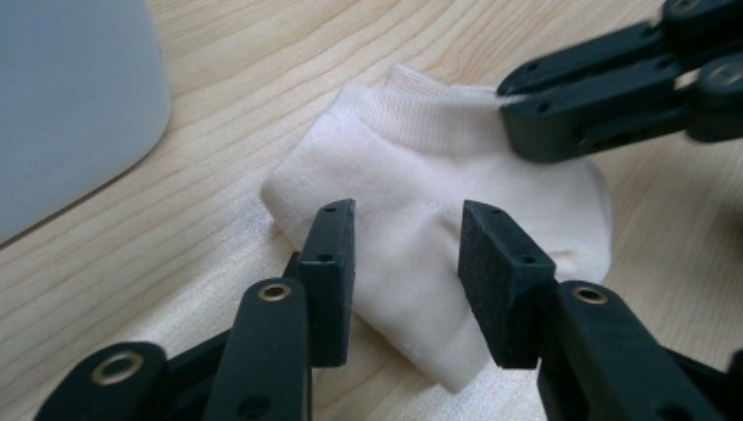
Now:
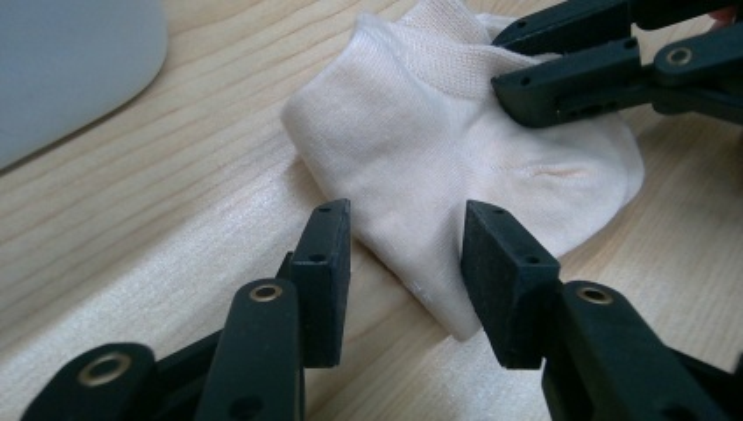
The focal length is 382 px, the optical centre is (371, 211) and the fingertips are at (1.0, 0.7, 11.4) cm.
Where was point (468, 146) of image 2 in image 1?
[446, 202]
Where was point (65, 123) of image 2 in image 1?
[76, 191]
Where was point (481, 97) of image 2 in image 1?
[460, 151]
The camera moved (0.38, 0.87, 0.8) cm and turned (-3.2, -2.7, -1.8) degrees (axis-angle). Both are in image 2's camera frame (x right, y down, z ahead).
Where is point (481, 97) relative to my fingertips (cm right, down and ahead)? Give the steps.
Same point in image 1: (460, 151)
Lens distortion: small
With the camera's turn undone = (460, 151) rotated by (3.2, 2.7, 1.8) degrees = (482, 131)
Shift in y = 131 - 97 = 34 px
Pixels from centre = 131 - 211 = -80 px
Depth = (focal length * move down - pixels from centre * move ahead) / shift = (382 * 0.87 - (-80) * 0.8) / 34 = (332.34 - (-64)) / 34 = 396.34 / 34 = 11.7 cm
Right of the camera = (x - centre x) * depth / focal length = (481 - 371) * 11.7 / 382 = 3.4 cm
Down from the camera = (y - centre y) * depth / focal length = (97 - 211) * 11.7 / 382 = -3.5 cm
From the fingertips = (right, down, depth) - fingertips = (3.4, -3.5, 11.7) - (1.0, 0.7, 11.4) = (2.4, -4.2, 0.3) cm
Between the fingers? no
